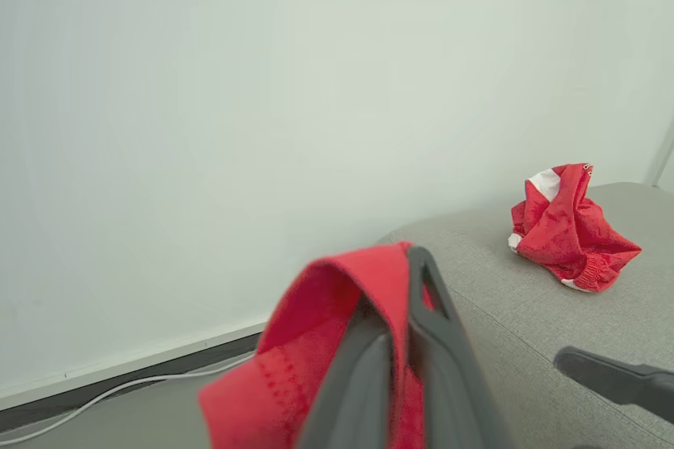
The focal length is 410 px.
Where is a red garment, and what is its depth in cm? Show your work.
Pixel: (564, 236)
Edges: (533, 177), (601, 291)
Size in pixels = √((601 − 533)² + (291 − 177)²) = 133 px
Actual size ≈ 16.4 cm
Distance = focal length × actual size / size in pixels = 410 × 16.4 / 133 = 50.6 cm
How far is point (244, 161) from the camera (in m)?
0.561
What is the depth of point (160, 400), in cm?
59.9
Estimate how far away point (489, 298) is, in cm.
48.0
